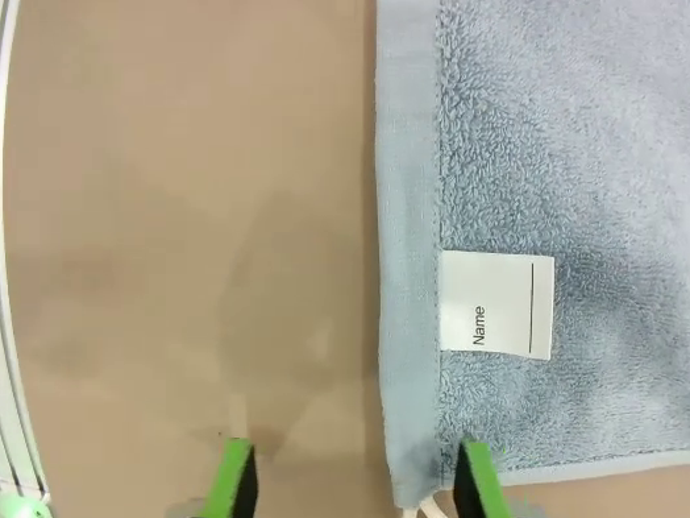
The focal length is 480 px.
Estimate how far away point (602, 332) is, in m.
0.143
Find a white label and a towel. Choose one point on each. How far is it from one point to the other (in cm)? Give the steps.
White label: pixel (497, 297), depth ≈ 14.0 cm
Towel: pixel (594, 135), depth ≈ 12.6 cm
Gap across the image ≈ 5.9 cm
Depth gap = 14.0 - 12.6 = 1.4 cm
Total distance = √(gap across the image² + depth gap²) = √(5.9² + 1.4²) = 6.1 cm
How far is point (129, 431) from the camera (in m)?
0.154
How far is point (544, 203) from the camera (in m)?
0.132
